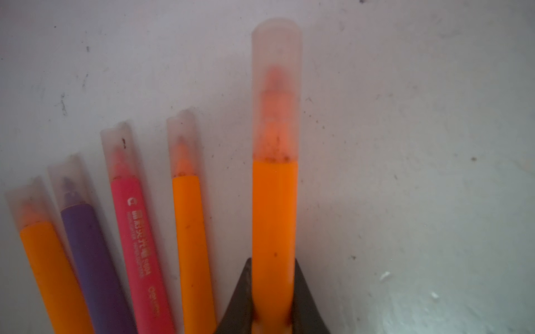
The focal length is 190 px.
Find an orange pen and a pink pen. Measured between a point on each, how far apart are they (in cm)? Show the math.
Orange pen: pixel (196, 284), depth: about 9.9 cm
Pink pen: pixel (147, 289), depth: about 10.5 cm
Gap across the image: about 3.0 cm
Depth gap = 10.5 - 9.9 = 0.6 cm
Total distance = sqrt(gap across the image^2 + depth gap^2) = sqrt(3.0^2 + 0.6^2) = 3.1 cm
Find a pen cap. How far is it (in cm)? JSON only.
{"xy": [65, 173], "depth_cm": 14.2}
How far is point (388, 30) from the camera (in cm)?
10.4
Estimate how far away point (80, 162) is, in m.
0.142
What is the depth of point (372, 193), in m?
0.094
